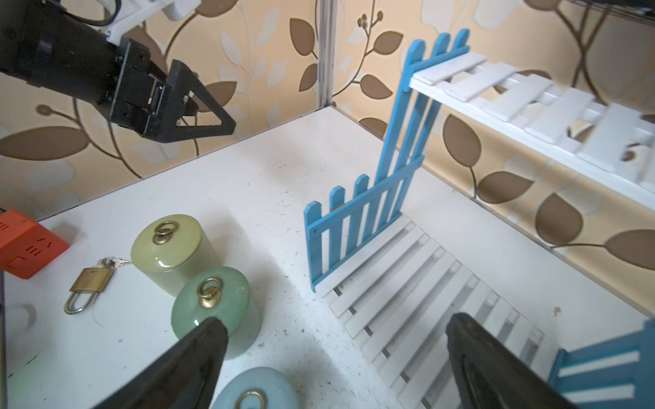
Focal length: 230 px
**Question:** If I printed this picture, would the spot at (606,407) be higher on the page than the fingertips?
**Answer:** No.

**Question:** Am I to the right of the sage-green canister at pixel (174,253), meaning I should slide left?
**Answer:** Yes.

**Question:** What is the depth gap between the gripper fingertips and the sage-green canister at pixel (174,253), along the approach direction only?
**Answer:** Roughly 15.9 cm ahead of the tips.

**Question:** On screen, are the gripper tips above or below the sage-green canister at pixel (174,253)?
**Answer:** In the image, the gripper tips are below the sage-green canister at pixel (174,253).

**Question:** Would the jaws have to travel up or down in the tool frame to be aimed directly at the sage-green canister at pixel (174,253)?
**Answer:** Go down.

